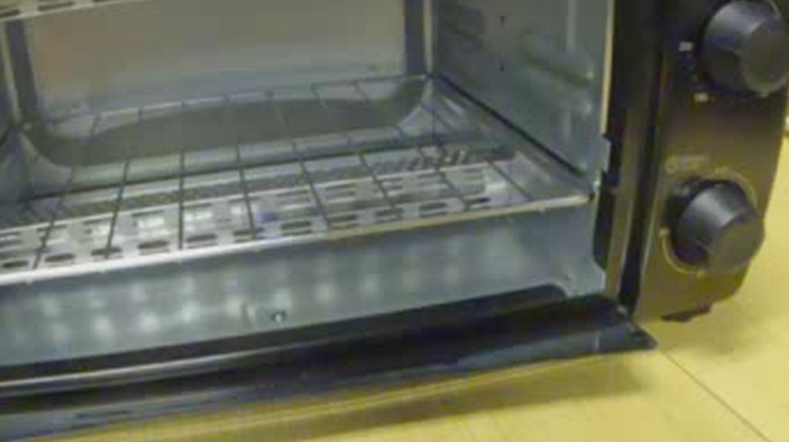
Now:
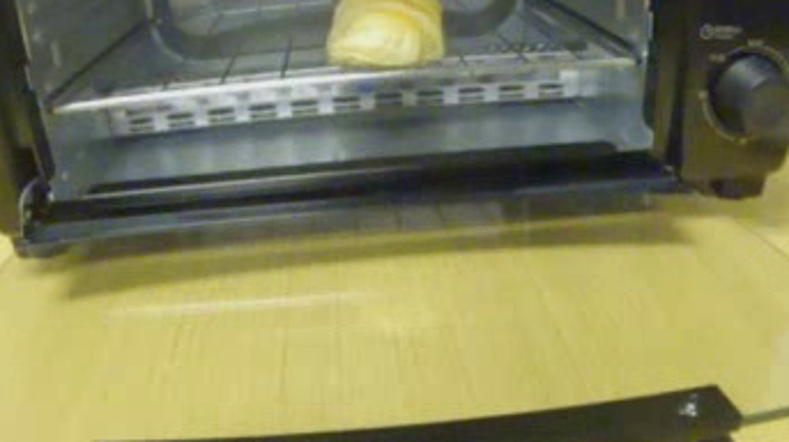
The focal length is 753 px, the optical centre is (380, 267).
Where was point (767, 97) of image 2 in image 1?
[734, 235]
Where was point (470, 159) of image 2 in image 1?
[403, 322]
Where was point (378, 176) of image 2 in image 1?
[301, 351]
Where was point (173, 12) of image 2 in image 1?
[44, 115]
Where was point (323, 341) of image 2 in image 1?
out of view
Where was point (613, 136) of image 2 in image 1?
[558, 276]
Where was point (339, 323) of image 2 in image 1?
out of view
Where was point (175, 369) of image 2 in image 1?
out of view
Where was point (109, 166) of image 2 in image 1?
out of view
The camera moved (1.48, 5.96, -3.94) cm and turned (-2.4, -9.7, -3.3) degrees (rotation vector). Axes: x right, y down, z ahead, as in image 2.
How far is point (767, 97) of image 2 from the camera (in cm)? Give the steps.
In image 1: (734, 235)
Lens distortion: too large to triangulate
Estimated depth ≈ 25.9 cm
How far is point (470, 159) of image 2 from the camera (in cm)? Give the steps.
In image 1: (403, 322)
Lens distortion: too large to triangulate
Estimated depth ≈ 28.4 cm
